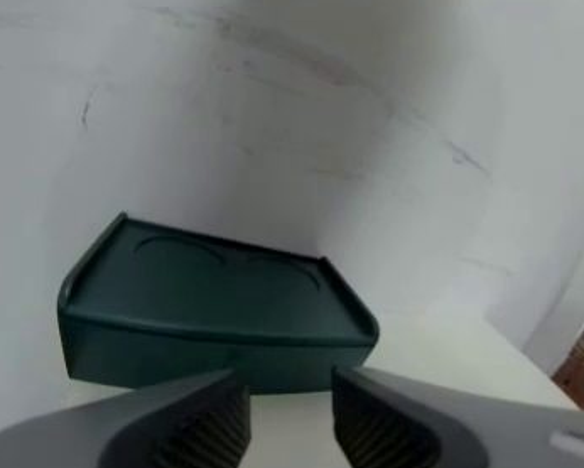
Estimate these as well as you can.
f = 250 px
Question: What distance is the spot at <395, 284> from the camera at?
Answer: 0.395 m

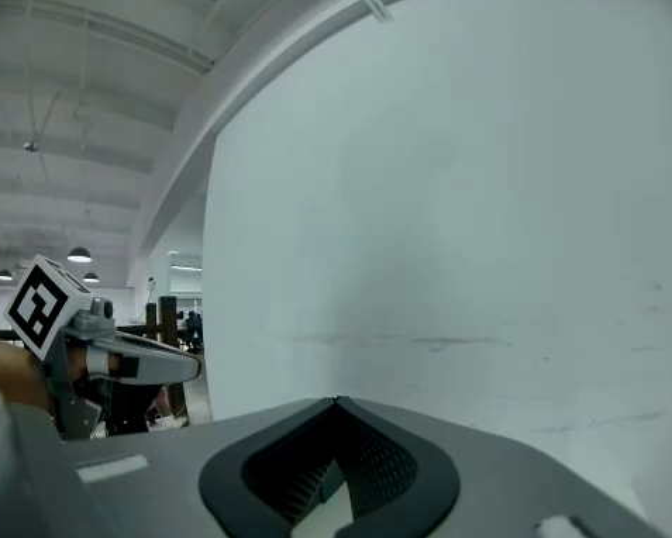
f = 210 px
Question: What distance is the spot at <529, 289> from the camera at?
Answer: 0.245 m

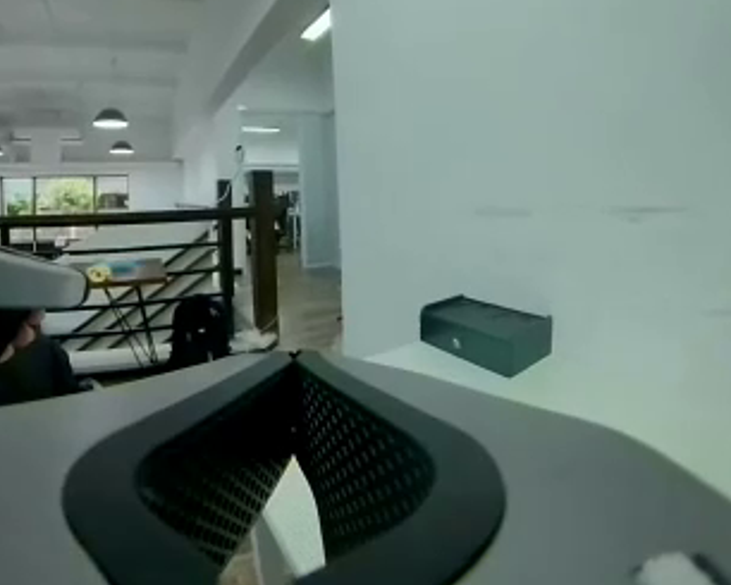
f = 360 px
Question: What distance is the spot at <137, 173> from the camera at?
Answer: 4.100 m

